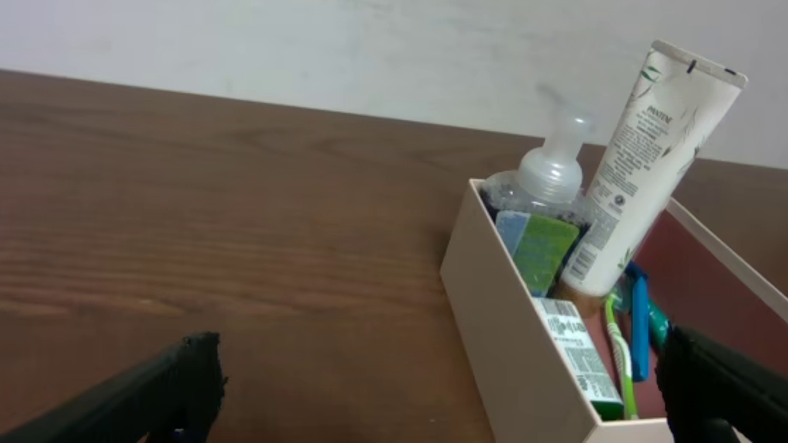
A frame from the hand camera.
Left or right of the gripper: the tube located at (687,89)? right
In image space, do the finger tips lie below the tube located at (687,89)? yes
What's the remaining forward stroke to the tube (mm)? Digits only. 213
